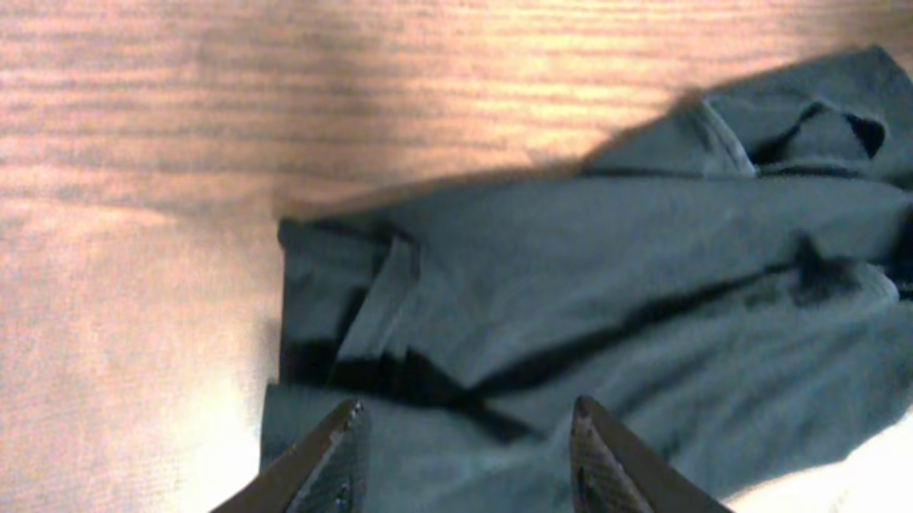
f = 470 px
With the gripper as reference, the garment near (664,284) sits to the right.
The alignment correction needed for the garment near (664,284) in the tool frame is 4.2 inches to the right and 1.8 inches down.
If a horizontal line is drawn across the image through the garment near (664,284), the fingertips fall below it.
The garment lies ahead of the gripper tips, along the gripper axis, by 5.4 inches.
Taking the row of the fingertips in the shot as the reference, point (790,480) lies below it.
